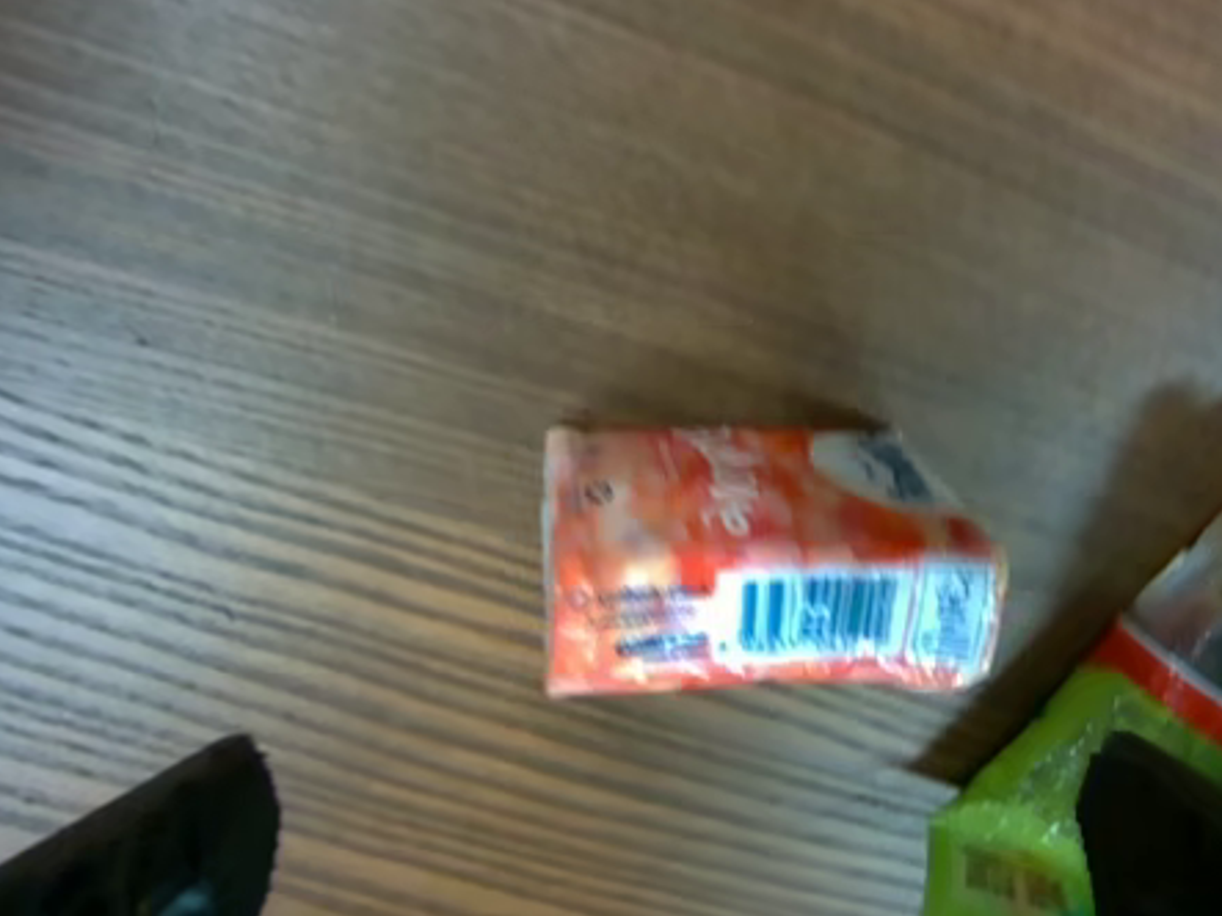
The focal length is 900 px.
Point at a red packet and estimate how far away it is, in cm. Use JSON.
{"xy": [770, 558], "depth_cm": 13.2}
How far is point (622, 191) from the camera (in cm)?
16.4
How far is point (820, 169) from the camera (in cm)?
16.7
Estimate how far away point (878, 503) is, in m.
0.15
